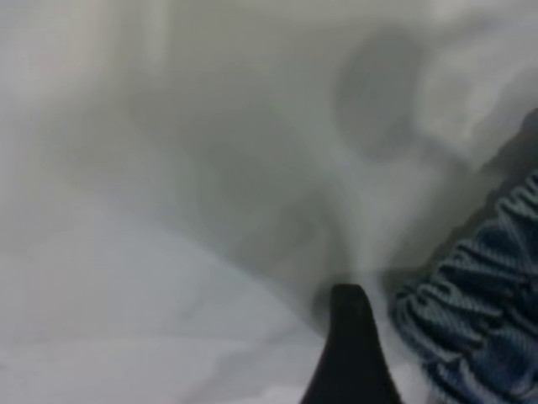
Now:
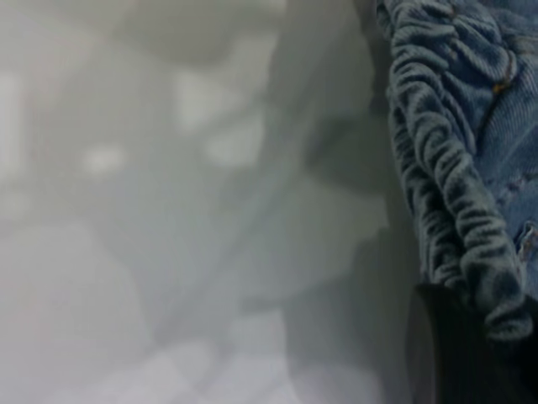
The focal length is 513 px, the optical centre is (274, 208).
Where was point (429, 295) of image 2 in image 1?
on the gripper
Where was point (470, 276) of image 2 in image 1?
moved
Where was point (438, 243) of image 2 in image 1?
moved
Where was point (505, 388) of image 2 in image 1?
on the gripper
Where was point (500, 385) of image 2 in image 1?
on the gripper
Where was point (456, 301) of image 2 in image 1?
on the gripper
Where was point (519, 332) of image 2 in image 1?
on the gripper
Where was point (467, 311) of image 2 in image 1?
on the gripper
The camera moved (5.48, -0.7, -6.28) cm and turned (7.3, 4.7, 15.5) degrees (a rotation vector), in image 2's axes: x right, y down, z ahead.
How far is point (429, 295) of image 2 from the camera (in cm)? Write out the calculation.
Match in image 1: it moves with the camera, so can't triangulate
Depth by eye ≈ 12.1 cm
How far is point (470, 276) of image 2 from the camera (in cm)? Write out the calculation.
Match in image 1: it moved, so can't triangulate
Depth by eye ≈ 12.0 cm
